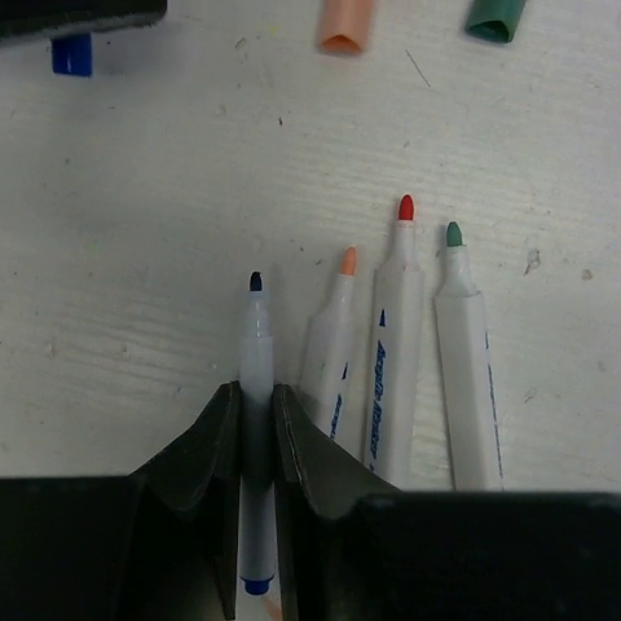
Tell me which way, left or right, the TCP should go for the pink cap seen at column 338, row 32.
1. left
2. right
2.
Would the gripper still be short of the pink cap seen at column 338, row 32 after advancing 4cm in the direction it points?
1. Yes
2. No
1.
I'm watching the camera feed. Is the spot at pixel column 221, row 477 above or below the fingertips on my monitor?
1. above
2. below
2.
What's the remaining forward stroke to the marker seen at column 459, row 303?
1.1cm.
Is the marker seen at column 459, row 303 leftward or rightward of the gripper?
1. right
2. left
1.
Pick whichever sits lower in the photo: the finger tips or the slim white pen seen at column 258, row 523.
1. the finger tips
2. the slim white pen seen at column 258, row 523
2.
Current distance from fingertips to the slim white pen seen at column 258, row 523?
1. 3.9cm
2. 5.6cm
1.
